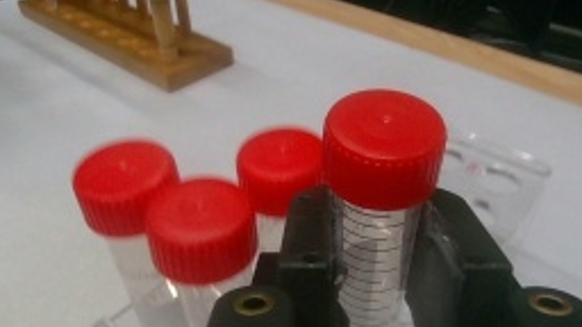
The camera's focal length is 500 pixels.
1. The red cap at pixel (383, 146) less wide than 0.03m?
yes
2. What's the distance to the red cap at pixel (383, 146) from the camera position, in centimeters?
Roughly 6.8cm from the viewpoint.
